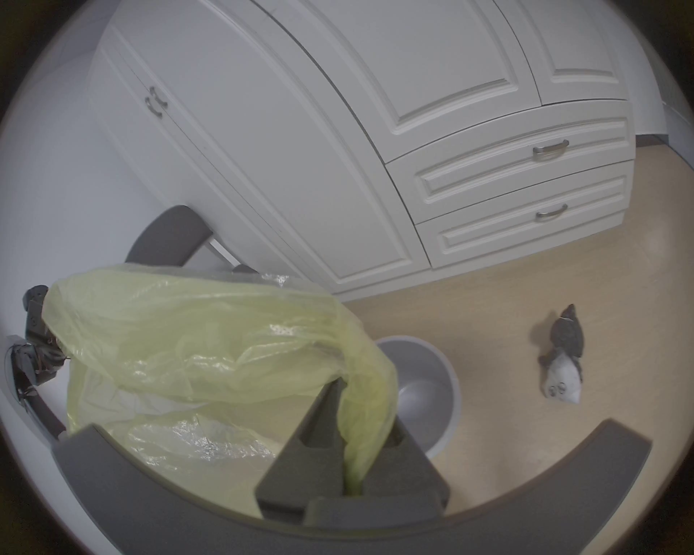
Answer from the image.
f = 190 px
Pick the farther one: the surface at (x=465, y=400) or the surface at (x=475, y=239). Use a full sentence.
Of the surface at (x=465, y=400) and the surface at (x=475, y=239), the camera is farther from the surface at (x=475, y=239).
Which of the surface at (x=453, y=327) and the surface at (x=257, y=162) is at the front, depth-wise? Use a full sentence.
Between the surface at (x=257, y=162) and the surface at (x=453, y=327), the nearer to the camera turns out to be the surface at (x=257, y=162).
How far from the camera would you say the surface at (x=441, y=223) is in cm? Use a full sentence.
The surface at (x=441, y=223) has a depth from the camera of 46.0 cm.
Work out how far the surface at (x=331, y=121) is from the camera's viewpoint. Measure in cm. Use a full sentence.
The photo places the surface at (x=331, y=121) at a depth of 32.5 cm.
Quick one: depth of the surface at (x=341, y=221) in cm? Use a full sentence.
The surface at (x=341, y=221) sits 52.3 cm from the camera.
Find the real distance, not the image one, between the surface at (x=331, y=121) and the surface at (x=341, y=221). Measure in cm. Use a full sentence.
The straight-line distance between the surface at (x=331, y=121) and the surface at (x=341, y=221) is 26.3 cm.
